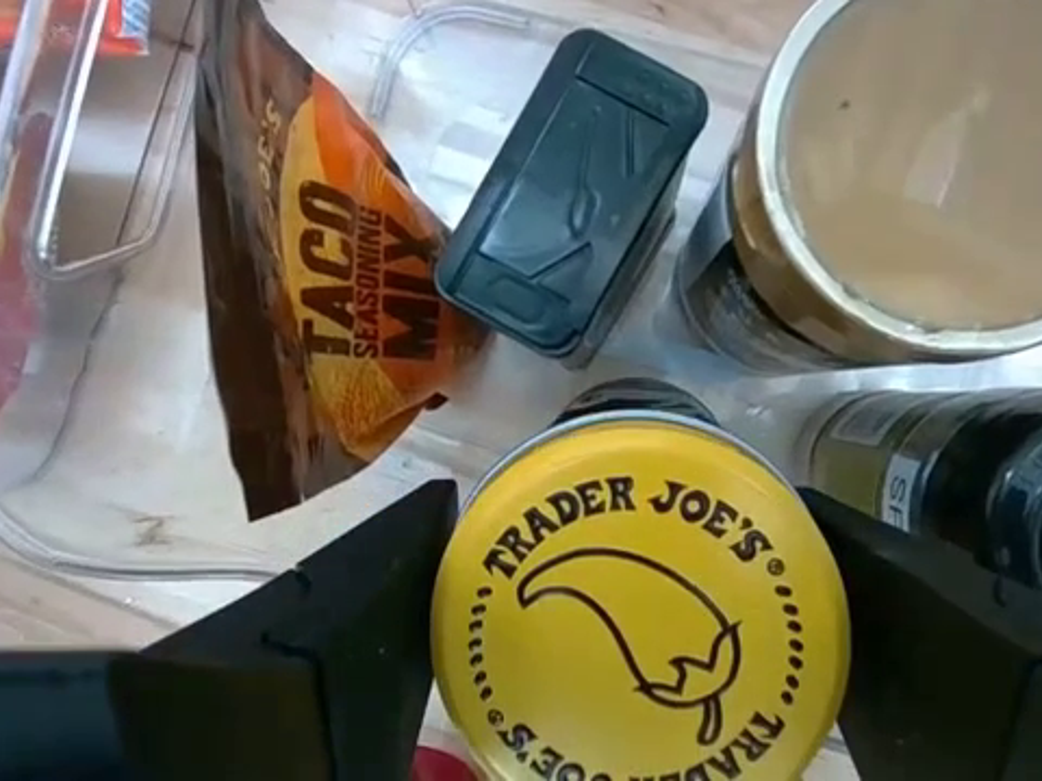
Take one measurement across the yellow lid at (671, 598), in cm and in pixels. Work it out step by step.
Physical size ≈ 4.4 cm
Endpoints: (435, 598), (843, 598)
Apparent size = 843 - 435 = 408 px
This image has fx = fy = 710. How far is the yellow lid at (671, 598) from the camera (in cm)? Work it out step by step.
Depth = focal length · physical size / apparent size = 710 · 4.4 / 408 = 7.7 cm
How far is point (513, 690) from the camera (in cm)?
7.7
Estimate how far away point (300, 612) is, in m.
0.065
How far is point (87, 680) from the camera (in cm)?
3.4
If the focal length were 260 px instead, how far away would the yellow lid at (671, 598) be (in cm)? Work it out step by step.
Depth = focal length · physical size / apparent size = 260 · 4.4 / 408 = 2.8 cm
